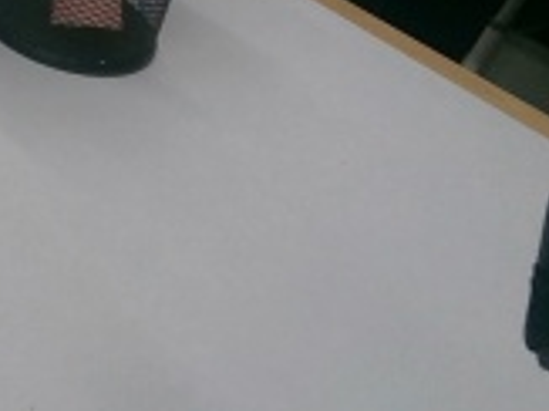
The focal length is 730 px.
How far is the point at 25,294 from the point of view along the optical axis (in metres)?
0.196

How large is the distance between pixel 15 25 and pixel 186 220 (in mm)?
114

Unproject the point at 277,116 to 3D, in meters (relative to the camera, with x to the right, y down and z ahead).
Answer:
(0.000, -0.041, 0.336)

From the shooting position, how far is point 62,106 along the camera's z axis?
0.893ft

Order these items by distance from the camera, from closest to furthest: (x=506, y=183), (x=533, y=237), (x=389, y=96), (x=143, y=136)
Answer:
(x=143, y=136), (x=533, y=237), (x=506, y=183), (x=389, y=96)

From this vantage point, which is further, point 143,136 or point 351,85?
point 351,85

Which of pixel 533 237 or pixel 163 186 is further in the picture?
pixel 533 237

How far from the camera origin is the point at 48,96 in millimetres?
274

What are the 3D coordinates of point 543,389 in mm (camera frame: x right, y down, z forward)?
(85, 59, 261)

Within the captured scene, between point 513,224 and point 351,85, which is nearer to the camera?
point 513,224

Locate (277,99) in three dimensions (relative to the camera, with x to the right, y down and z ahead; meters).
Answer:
(0.000, -0.050, 0.350)

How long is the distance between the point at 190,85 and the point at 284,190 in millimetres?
72

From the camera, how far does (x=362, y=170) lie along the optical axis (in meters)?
0.328

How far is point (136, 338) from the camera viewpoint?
0.202m

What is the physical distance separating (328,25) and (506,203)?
16.1 centimetres

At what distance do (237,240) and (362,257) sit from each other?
50mm

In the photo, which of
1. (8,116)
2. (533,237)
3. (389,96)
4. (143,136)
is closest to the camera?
(8,116)

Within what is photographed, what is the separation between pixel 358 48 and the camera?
1.449ft

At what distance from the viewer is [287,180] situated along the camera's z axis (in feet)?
0.975

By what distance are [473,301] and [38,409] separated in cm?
17.0

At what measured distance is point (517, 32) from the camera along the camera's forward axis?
1.683 meters

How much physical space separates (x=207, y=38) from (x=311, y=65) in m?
0.059

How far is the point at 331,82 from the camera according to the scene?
390 mm
